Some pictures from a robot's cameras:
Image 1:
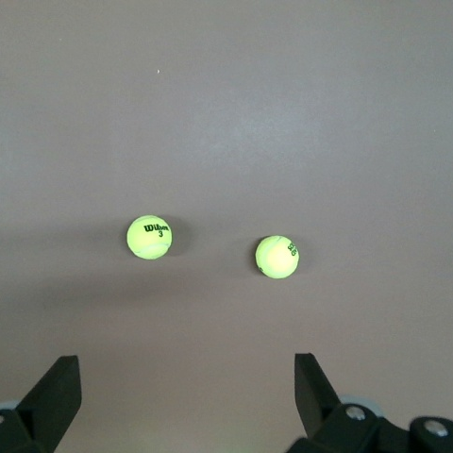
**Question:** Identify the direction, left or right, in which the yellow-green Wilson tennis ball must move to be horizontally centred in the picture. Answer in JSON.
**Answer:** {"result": "right"}

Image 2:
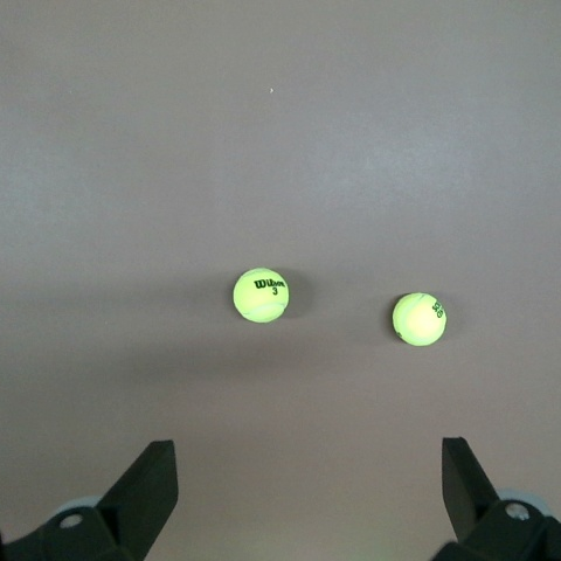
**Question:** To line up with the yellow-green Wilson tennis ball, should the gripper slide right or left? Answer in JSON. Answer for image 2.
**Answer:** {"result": "right"}

